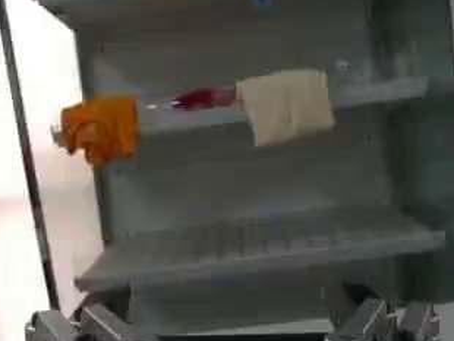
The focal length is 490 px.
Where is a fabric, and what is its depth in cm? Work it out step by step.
Position in the image: (284, 95)
Edge pixels: (248, 114), (328, 96)
Size in pixels = sqrt((328 - 248)**2 + (114 - 96)**2) = 82 px
True size ~ 18.9 cm
Depth = focal length * true size / size in pixels = 490 * 18.9 / 82 = 112.9 cm
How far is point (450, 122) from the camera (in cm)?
104.8
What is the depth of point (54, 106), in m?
1.746
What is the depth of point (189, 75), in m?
1.529
